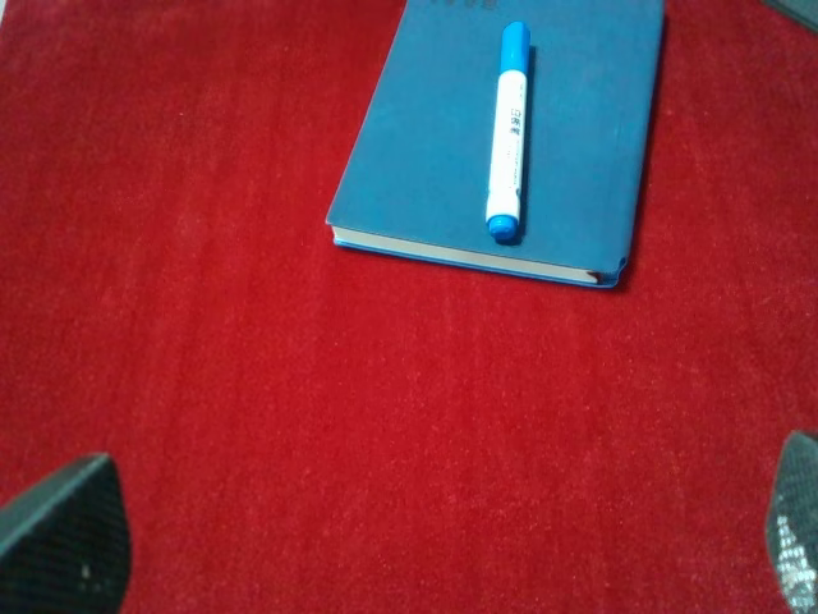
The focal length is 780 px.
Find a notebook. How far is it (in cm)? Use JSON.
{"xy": [413, 188], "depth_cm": 41.6}
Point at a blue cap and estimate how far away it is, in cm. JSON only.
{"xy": [515, 35], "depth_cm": 44.4}
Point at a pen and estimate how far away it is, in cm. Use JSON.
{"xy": [509, 114], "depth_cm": 41.7}
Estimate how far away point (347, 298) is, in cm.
40.5
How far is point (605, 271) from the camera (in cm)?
38.1
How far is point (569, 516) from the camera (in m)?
0.337
